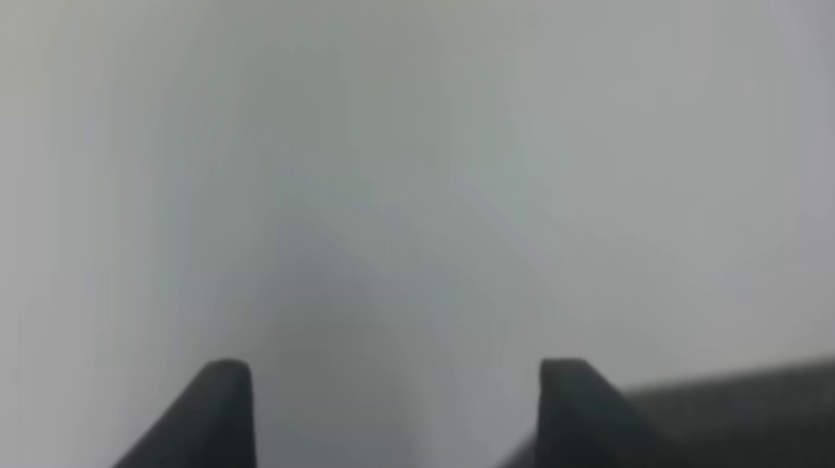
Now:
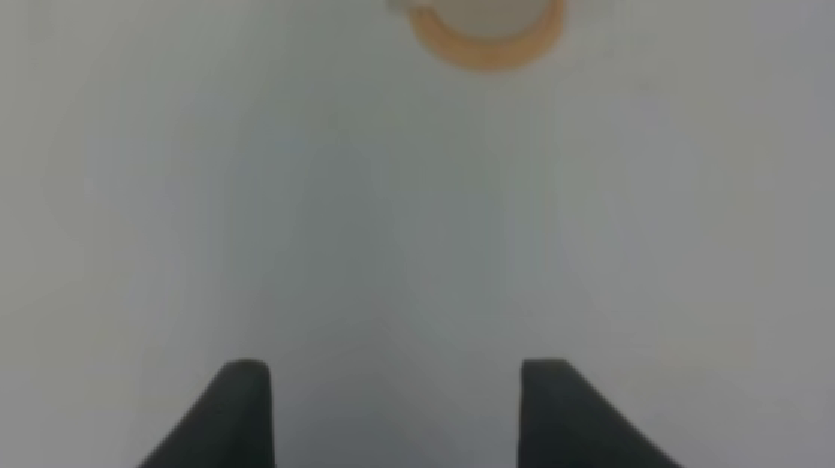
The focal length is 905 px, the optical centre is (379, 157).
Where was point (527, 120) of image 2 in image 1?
[458, 9]
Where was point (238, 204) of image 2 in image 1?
[162, 116]
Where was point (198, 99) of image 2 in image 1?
[109, 6]
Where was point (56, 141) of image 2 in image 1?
out of view
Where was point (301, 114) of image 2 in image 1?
[221, 16]
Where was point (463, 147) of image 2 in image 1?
[393, 42]
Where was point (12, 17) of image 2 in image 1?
out of view
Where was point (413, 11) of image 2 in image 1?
out of view
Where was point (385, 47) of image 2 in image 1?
out of view
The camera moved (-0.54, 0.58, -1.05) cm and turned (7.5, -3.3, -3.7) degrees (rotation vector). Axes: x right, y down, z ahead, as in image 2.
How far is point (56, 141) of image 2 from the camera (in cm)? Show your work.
Match in image 1: out of view, so can't triangulate
Depth ≈ 32.6 cm
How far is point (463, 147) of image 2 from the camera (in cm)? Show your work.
Match in image 1: (393, 42)
Lens distortion: small
Corrected for the turn = (393, 42) rotated by (-7.5, 3.3, 3.7) degrees = (449, 164)
Parallax in y = 164 − 147 = 17 px
Pixels from centre = 164 − 157 = 7 px
Depth = (focal length × move down − pixels from centre × move ahead) / parallax = (905 × 0.58 − 7 × (-1.05)) / 17 = (524.9 − (-7.35)) / 17 = 532.25 / 17 = 31.3 cm
